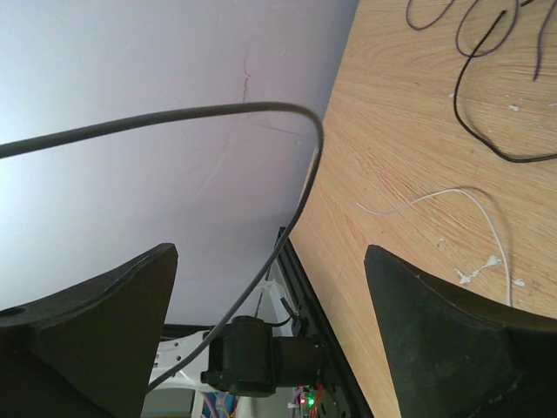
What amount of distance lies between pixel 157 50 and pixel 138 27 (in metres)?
0.039

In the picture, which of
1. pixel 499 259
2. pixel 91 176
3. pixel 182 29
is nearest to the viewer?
pixel 499 259

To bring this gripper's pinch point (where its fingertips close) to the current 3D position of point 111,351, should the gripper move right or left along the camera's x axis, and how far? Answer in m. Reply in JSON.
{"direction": "left", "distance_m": 0.038}

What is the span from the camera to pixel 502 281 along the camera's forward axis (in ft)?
0.751

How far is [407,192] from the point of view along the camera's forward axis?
0.341 meters

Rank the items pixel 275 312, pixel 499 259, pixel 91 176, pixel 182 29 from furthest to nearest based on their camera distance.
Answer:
pixel 275 312 → pixel 91 176 → pixel 182 29 → pixel 499 259

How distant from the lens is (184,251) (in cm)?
70.6

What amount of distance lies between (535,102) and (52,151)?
646 mm

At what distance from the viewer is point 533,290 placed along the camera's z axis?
0.207 metres

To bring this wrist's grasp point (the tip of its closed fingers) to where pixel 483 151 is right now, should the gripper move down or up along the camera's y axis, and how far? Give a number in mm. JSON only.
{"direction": "up", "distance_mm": 61}

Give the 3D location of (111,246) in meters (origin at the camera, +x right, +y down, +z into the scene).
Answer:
(-0.310, 0.079, 0.668)

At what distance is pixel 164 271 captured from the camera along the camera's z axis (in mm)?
133

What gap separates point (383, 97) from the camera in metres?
0.411

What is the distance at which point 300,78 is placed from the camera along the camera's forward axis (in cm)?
60.6

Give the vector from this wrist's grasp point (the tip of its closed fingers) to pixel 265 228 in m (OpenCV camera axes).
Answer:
(-0.003, 0.028, 0.575)

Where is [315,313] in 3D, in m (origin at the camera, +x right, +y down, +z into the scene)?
(0.067, 0.156, 0.494)

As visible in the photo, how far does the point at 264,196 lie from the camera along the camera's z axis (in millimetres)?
691

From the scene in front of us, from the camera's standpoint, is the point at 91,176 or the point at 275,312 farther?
the point at 275,312

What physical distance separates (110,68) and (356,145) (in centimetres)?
40.0

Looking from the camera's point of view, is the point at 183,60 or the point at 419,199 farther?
the point at 183,60

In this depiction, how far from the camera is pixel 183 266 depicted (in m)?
0.721

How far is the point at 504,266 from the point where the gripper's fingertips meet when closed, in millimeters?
189

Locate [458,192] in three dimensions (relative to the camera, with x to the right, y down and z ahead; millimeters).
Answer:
(159, -12, 279)

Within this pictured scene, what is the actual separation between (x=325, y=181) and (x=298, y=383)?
0.295 meters

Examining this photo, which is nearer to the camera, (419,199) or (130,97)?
(419,199)

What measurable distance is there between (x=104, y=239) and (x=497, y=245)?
0.643 meters

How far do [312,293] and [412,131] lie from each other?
289mm
